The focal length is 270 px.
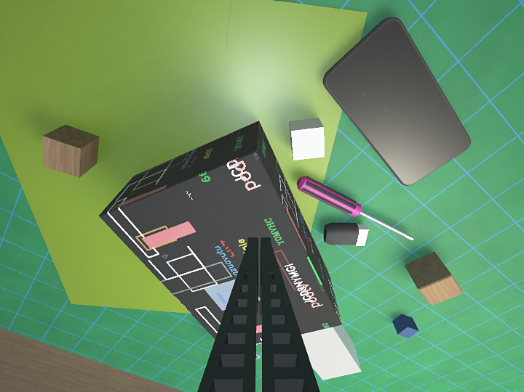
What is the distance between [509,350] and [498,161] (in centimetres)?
37.1

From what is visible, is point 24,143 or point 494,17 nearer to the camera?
point 494,17

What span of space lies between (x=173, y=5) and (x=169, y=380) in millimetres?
589

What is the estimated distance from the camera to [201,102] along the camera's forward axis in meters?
0.240

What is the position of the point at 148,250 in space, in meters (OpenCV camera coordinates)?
(-0.100, 0.048, 0.240)

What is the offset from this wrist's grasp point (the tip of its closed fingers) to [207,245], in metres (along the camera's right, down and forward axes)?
(-0.045, 0.013, 0.085)

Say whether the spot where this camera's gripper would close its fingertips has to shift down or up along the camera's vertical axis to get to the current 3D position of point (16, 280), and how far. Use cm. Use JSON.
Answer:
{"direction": "down", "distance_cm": 8.4}

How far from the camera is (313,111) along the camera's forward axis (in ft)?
0.794

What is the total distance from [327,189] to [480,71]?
0.512 feet

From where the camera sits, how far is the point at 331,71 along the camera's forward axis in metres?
0.218

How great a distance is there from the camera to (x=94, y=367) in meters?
2.082

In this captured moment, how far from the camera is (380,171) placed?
0.898 ft

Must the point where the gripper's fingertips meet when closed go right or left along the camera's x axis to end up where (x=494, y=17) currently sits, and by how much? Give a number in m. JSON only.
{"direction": "right", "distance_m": 0.175}

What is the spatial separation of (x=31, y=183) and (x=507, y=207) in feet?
1.660

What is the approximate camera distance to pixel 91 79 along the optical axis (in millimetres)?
231

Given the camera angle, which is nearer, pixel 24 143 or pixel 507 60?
pixel 507 60

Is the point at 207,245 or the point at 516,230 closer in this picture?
the point at 207,245

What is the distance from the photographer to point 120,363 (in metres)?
0.482

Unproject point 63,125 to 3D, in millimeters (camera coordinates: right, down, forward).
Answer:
(-181, -64, 249)

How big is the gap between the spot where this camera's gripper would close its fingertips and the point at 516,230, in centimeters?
33.0

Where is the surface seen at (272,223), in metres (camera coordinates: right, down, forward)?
(0.009, 0.022, 0.221)

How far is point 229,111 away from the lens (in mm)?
243

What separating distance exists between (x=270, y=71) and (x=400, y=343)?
1.479 feet

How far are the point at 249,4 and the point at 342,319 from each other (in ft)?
1.324

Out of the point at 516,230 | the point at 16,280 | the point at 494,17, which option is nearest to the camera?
the point at 494,17

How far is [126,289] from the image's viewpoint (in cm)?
37.5

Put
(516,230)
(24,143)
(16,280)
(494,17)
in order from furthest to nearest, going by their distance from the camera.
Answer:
(16,280)
(516,230)
(24,143)
(494,17)
